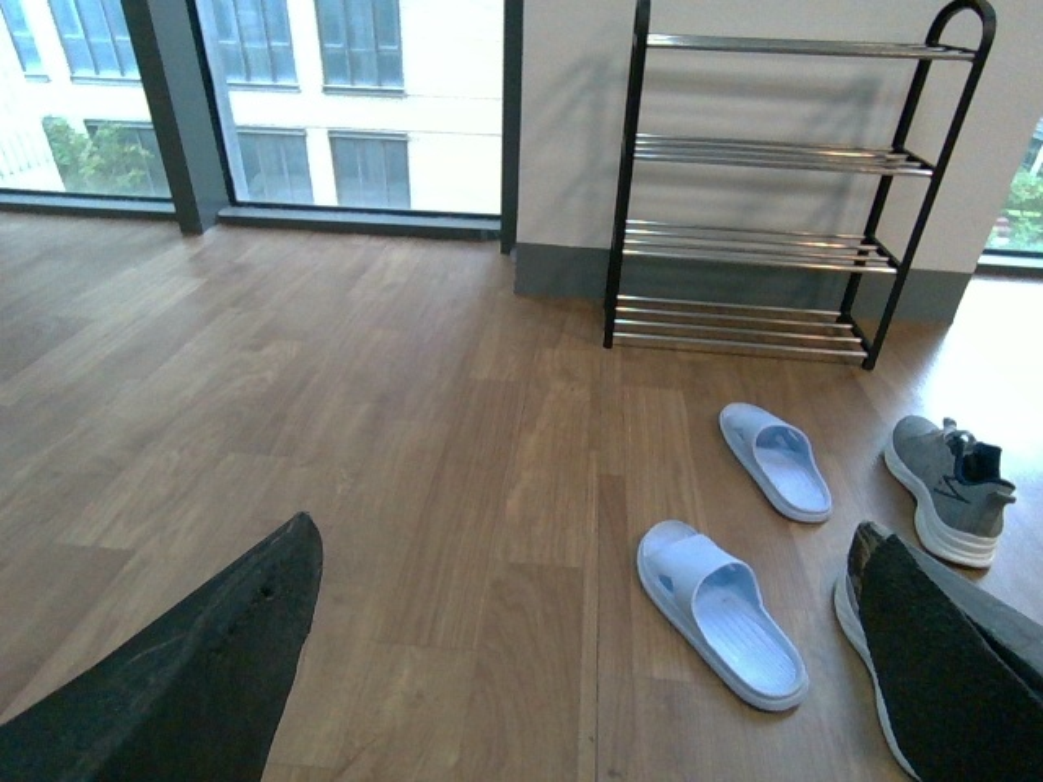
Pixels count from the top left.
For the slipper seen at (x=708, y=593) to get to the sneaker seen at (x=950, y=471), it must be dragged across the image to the right.
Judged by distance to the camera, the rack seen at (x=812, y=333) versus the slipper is farther.
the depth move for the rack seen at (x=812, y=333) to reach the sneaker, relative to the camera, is closer
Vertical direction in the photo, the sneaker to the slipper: down.
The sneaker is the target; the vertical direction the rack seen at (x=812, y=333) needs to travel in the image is down.
